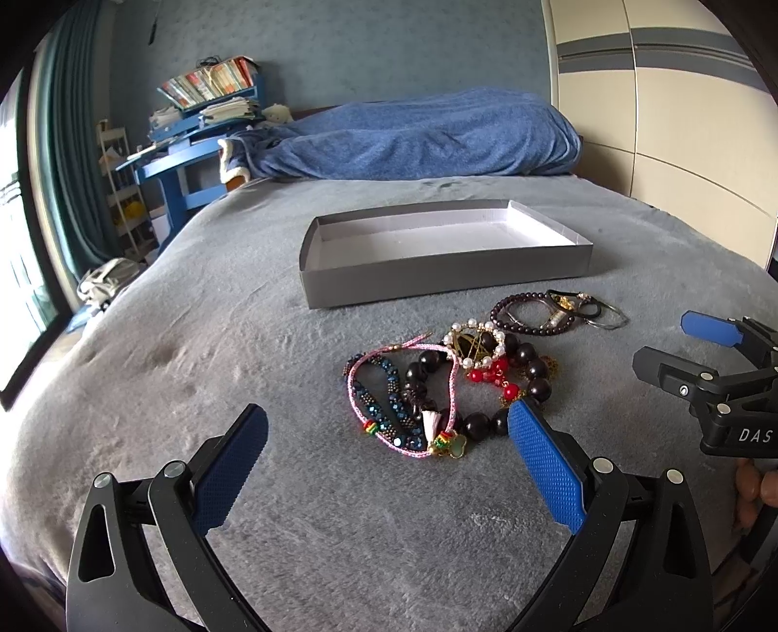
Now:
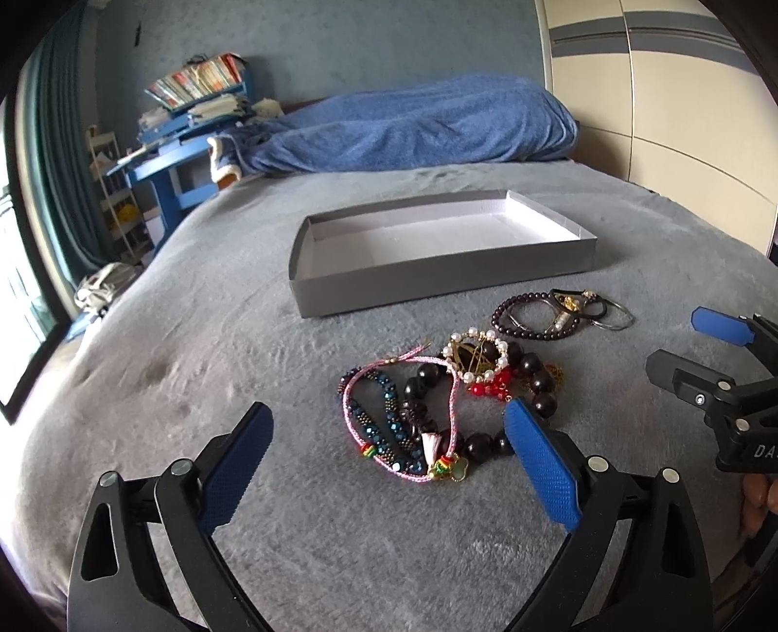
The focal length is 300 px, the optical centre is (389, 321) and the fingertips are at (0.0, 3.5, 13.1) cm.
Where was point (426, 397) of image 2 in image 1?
[427, 381]
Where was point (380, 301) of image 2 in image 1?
[384, 295]
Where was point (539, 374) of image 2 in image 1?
[534, 362]
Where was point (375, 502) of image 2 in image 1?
[376, 475]
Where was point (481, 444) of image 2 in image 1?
[478, 423]
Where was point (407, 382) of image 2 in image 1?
[409, 366]
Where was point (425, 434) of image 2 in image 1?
[426, 411]
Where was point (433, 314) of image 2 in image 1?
[434, 309]
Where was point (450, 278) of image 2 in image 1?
[451, 276]
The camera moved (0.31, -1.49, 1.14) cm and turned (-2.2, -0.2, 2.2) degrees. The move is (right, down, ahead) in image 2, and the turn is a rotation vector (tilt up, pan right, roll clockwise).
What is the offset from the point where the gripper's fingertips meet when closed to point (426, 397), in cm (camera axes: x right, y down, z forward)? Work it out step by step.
Match in image 1: (427, 381)
Lens distortion: small
Without the rotation = (427, 381) rotated by (2.2, 0.2, -2.2) degrees = (430, 368)
Shift in y = 368 - 397 = -29 px
Pixels from centre = 368 - 321 = 47 px
Depth = (focal length * move down - pixels from centre * move ahead) / shift = (300 * (-1.49) - 47 * 1.14) / (-29) = (-447 - 53.58) / (-29) = -500.58 / (-29) = 17.3 cm
Right of the camera = (x - centre x) * depth / focal length = (426 - 389) * 17.3 / 300 = 2.1 cm
Down from the camera = (y - centre y) * depth / focal length = (397 - 321) * 17.3 / 300 = 4.4 cm
Offset = (right, down, depth) - fingertips = (2.1, 4.4, 17.3) - (0.0, 3.5, 13.1) = (2.1, 0.9, 4.2) cm
Between the fingers? no
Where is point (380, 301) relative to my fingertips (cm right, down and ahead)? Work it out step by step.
Match in image 1: (384, 295)
Lens distortion: small
Without the rotation = (384, 295) rotated by (2.2, 0.2, -2.2) degrees = (384, 284)
Shift in y = 284 - 301 = -17 px
Pixels from centre = 284 - 321 = -37 px
Depth = (focal length * move down - pixels from centre * move ahead) / shift = (300 * (-1.49) - (-37) * 1.14) / (-17) = (-447 - (-42.18)) / (-17) = -404.82 / (-17) = 23.8 cm
Right of the camera = (x - centre x) * depth / focal length = (380 - 389) * 23.8 / 300 = -0.7 cm
Down from the camera = (y - centre y) * depth / focal length = (301 - 321) * 23.8 / 300 = -1.6 cm
Offset = (right, down, depth) - fingertips = (-0.7, -1.6, 23.8) - (0.0, 3.5, 13.1) = (-0.7, -5.1, 10.7) cm
Between the fingers? no
